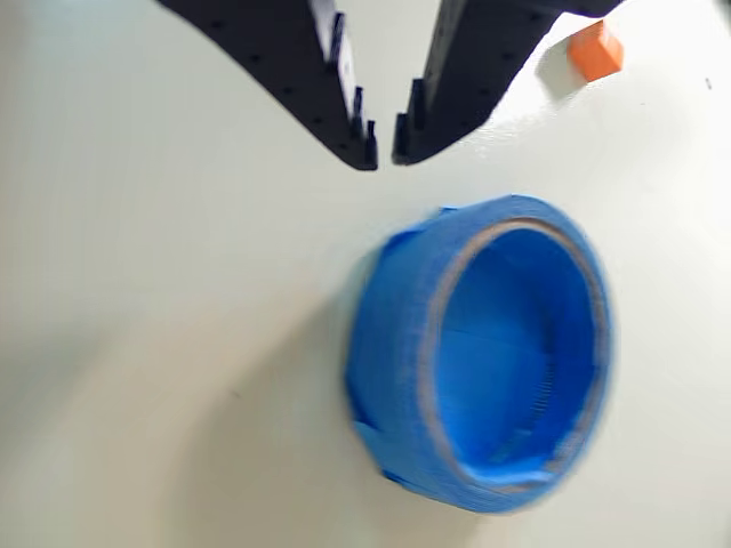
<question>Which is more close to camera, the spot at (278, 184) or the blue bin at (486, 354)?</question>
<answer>Looks like the spot at (278, 184).</answer>
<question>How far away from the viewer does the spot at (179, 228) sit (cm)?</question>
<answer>Approximately 15.2 cm.</answer>
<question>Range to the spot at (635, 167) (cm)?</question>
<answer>Somewhere near 21.0 cm.</answer>
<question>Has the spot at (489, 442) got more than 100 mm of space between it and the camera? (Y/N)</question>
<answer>Y</answer>
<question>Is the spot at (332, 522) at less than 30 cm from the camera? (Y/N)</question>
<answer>Y</answer>
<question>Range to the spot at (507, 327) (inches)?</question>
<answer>7.4 in from the camera.</answer>
